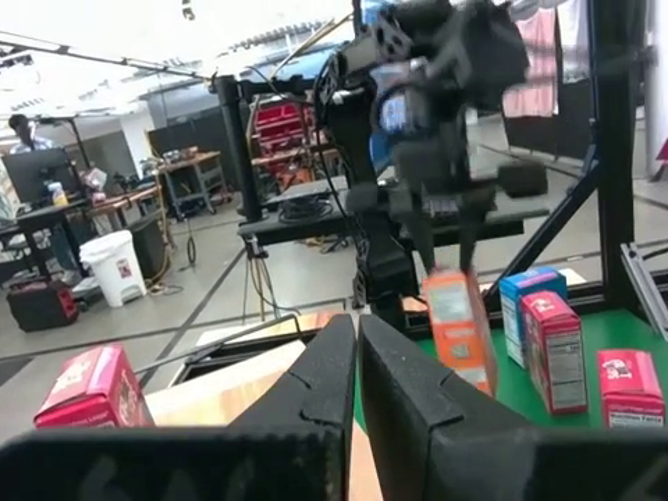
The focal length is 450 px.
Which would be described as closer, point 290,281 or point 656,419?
point 656,419

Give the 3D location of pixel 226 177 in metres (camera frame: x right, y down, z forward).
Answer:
(-1.388, -0.936, 5.747)

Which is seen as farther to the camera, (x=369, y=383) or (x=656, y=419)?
(x=656, y=419)

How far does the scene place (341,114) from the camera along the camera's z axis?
67.1 centimetres

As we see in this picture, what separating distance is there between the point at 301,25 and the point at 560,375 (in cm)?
518.7

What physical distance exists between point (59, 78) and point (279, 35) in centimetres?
252.1

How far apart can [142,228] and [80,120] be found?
6.000 ft

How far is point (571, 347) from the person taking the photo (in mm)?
501

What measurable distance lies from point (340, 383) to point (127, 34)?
5641 mm

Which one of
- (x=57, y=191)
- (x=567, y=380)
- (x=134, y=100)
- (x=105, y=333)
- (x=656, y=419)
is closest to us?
(x=656, y=419)

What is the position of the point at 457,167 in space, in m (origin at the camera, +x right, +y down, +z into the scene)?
(0.109, -0.073, 0.406)

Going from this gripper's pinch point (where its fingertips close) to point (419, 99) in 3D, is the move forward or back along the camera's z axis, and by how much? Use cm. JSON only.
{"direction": "forward", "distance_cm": 30.5}

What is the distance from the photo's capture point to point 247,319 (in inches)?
121.74

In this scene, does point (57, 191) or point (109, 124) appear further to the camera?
point (109, 124)

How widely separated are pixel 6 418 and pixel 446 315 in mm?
2960

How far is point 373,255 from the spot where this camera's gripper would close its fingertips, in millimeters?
601

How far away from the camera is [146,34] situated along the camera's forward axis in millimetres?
4803

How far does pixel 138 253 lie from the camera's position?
167.75 inches

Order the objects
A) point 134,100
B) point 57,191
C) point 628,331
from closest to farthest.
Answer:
point 628,331 → point 57,191 → point 134,100

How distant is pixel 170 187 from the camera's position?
542.6cm

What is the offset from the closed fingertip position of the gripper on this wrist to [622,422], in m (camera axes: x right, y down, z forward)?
(0.228, 0.119, 0.260)

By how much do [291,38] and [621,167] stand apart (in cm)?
499.5

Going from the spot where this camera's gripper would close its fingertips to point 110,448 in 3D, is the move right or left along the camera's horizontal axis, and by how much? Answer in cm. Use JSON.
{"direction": "left", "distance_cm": 2.3}

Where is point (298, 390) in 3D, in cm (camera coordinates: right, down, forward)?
(-0.5, 2.1, 6.7)

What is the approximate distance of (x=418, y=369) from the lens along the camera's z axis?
0.08 metres

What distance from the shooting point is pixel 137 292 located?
13.097ft

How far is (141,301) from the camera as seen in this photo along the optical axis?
12.943ft
